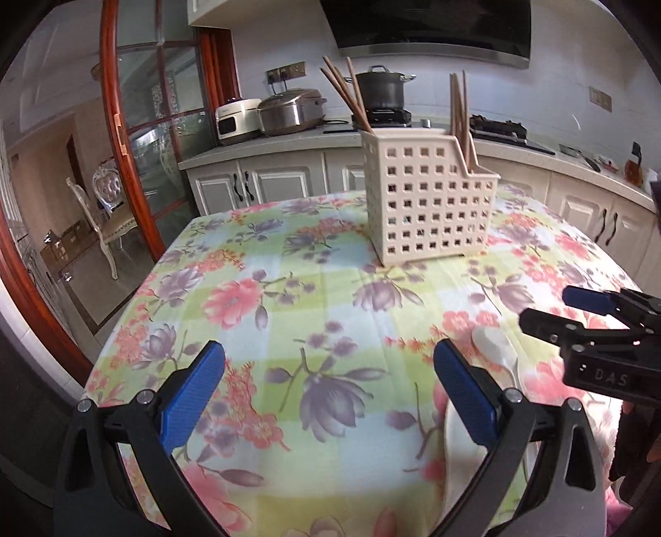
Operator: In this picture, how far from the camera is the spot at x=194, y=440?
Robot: 5.7 inches
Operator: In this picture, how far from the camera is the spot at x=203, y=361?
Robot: 3.7 inches
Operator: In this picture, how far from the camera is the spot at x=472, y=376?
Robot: 3.1 inches
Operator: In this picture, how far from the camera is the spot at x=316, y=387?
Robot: 7.2 inches
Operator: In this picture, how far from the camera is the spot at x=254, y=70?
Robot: 45.4 inches
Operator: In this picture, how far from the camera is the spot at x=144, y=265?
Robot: 77.8 inches
